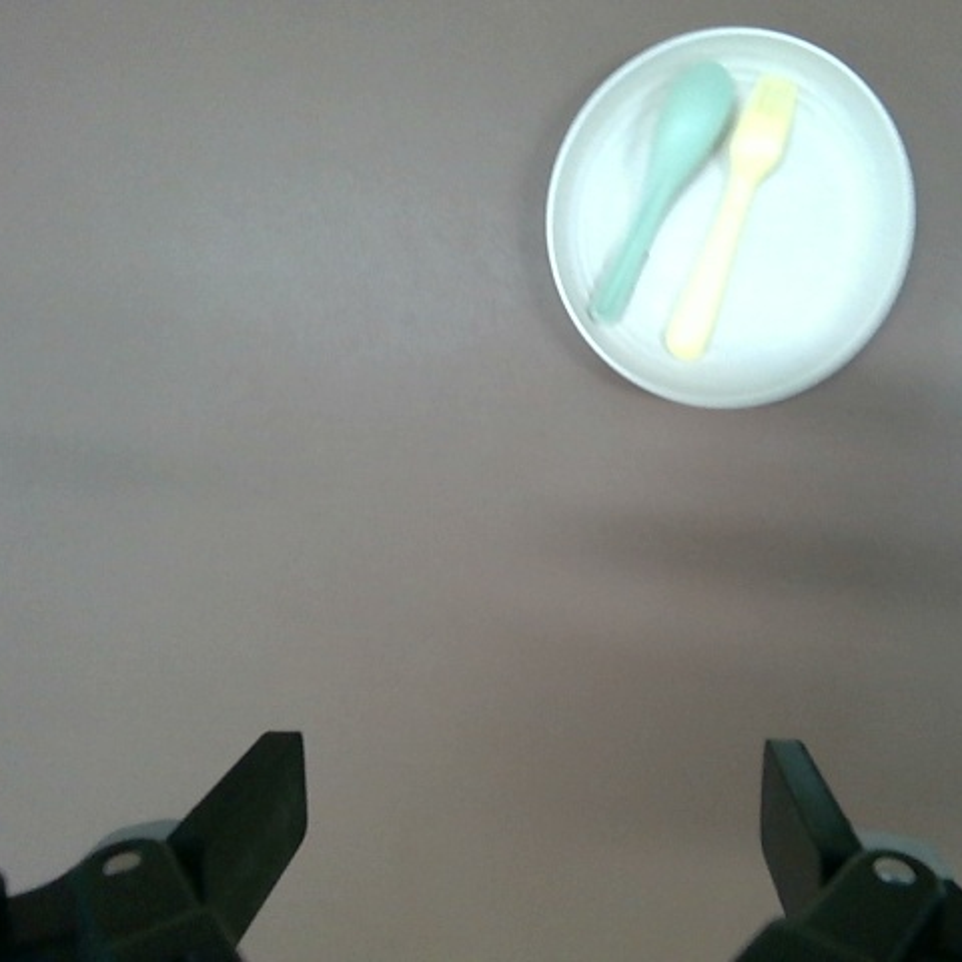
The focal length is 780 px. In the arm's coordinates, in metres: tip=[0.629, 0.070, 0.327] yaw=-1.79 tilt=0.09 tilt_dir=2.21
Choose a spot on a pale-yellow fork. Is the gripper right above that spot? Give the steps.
Pale-yellow fork: at (730, 221)
Going straight down, the gripper lands at: (599, 506)
Error right in the image: about 0.078 m
Error up in the image: about 0.166 m
Image right, in the arm's axes = (cos(yaw), sin(yaw)) = (cos(-1.79), sin(-1.79)) = (-0.217, -0.976)
Image up, in the arm's axes = (-sin(yaw), cos(yaw)) = (0.976, -0.217)
Move = error right * image right + error up * image up = 0.078 * (-0.217, -0.976) + 0.166 * (0.976, -0.217) = (0.145, -0.112) m
Target = tip + move = (0.629, 0.070) + (0.145, -0.112) = (0.774, -0.042) m
Length of the move = sqrt(0.145^2 + (-0.112)^2) = 0.183 m
Lined up (within 0.02 m)? 0.183 >= 0.02, so no
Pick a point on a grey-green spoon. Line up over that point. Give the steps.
Grey-green spoon: at (664, 183)
Going straight down, the gripper lands at: (599, 506)
Error right in the image: about 0.041 m
Error up in the image: about 0.185 m
Image right, in the arm's axes = (cos(yaw), sin(yaw)) = (cos(-1.79), sin(-1.79)) = (-0.217, -0.976)
Image up, in the arm's axes = (-sin(yaw), cos(yaw)) = (0.976, -0.217)
Move = error right * image right + error up * image up = 0.041 * (-0.217, -0.976) + 0.185 * (0.976, -0.217) = (0.172, -0.080) m
Target = tip + move = (0.629, 0.070) + (0.172, -0.080) = (0.801, -0.010) m
Length of the move = sqrt(0.172^2 + (-0.080)^2) = 0.190 m
Lined up to begin with (within 0.02 m)? 0.190 >= 0.02, so no
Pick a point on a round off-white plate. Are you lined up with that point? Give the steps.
Round off-white plate: at (828, 221)
Going straight down, the gripper lands at: (599, 506)
Error right in the image: about 0.134 m
Error up in the image: about 0.165 m
Image right, in the arm's axes = (cos(yaw), sin(yaw)) = (cos(-1.79), sin(-1.79)) = (-0.217, -0.976)
Image up, in the arm's axes = (-sin(yaw), cos(yaw)) = (0.976, -0.217)
Move = error right * image right + error up * image up = 0.134 * (-0.217, -0.976) + 0.165 * (0.976, -0.217) = (0.132, -0.167) m
Target = tip + move = (0.629, 0.070) + (0.132, -0.167) = (0.761, -0.097) m
Length of the move = sqrt(0.132^2 + (-0.167)^2) = 0.213 m
Lined up (within 0.02 m)? 0.213 >= 0.02, so no
